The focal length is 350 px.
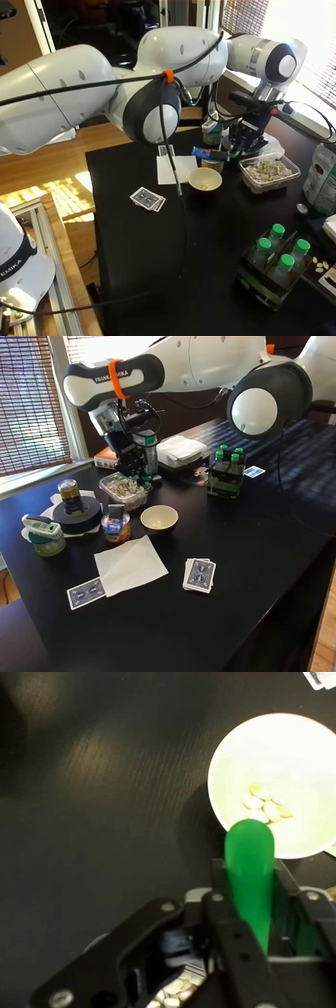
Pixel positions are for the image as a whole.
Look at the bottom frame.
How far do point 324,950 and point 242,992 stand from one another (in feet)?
0.108

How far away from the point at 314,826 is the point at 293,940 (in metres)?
0.172

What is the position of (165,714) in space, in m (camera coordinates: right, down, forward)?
(-0.002, -0.123, 0.340)

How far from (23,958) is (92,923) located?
2.56 inches

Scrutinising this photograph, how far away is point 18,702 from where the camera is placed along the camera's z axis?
1.144 ft

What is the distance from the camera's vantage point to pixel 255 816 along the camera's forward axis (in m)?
0.305

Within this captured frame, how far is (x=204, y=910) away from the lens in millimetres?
120

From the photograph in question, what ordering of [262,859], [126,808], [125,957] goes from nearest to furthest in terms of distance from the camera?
[125,957] → [262,859] → [126,808]

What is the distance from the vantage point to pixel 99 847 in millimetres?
319

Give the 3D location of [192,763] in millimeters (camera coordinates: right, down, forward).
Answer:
(24, -73, 330)

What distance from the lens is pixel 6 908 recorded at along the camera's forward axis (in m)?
0.312

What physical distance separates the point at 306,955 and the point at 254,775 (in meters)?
0.224

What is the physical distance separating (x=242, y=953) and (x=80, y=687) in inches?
13.14

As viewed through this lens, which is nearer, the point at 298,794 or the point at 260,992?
the point at 260,992

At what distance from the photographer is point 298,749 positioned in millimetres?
278

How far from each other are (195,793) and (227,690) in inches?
4.38

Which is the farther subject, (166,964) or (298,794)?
(298,794)

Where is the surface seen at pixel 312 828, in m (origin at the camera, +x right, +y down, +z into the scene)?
(0.119, -0.009, 0.279)

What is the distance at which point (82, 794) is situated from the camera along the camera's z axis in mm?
329

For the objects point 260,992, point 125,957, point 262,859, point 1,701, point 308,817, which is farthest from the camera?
point 1,701

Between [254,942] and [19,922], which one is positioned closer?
[254,942]

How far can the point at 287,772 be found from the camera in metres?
0.300

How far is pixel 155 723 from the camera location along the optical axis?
339 millimetres
